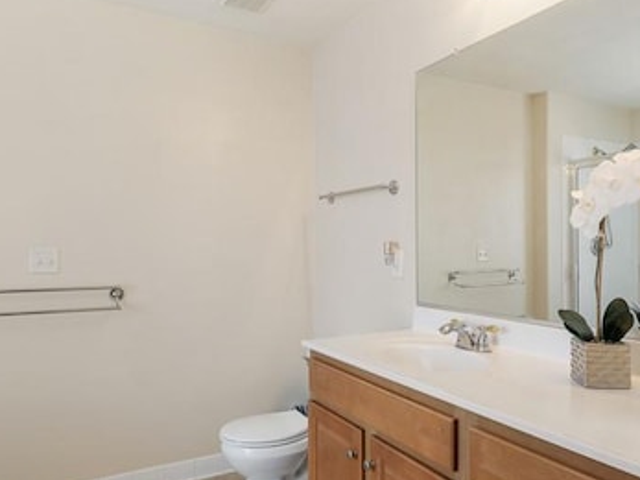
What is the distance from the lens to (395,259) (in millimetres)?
2212

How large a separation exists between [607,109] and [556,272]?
495 mm

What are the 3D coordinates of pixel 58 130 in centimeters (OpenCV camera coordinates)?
(-117, -49, 241)

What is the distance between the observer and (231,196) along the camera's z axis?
9.05ft

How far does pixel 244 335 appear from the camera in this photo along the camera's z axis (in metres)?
2.77

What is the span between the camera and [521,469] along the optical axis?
0.96 m

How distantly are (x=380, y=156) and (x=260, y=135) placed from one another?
0.82 m

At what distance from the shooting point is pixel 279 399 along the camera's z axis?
286 centimetres

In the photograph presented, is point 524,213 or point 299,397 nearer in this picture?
point 524,213

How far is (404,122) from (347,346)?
99 cm

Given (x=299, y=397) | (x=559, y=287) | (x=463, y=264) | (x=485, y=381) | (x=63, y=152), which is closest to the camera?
(x=485, y=381)

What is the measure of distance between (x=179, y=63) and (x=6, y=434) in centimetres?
190

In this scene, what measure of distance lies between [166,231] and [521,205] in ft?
5.68

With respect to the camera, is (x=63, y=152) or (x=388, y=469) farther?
(x=63, y=152)

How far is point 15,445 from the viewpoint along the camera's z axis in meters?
2.29

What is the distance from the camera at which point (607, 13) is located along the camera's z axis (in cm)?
139

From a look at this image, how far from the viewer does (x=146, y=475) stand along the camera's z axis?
2.53 meters

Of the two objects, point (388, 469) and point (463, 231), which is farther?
point (463, 231)

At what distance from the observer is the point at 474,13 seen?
5.91ft

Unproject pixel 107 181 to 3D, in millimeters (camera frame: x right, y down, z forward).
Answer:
(-990, -268, 2493)

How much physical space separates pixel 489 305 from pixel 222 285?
148cm

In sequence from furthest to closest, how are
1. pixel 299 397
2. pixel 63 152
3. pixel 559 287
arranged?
pixel 299 397 > pixel 63 152 > pixel 559 287

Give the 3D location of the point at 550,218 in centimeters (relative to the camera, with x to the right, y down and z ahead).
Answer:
(74, -7, 156)
